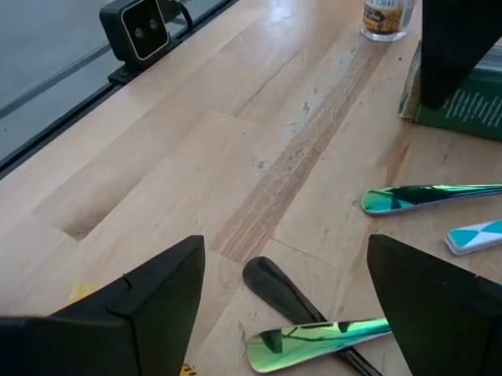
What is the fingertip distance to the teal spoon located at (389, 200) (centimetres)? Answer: 10.0 centimeters
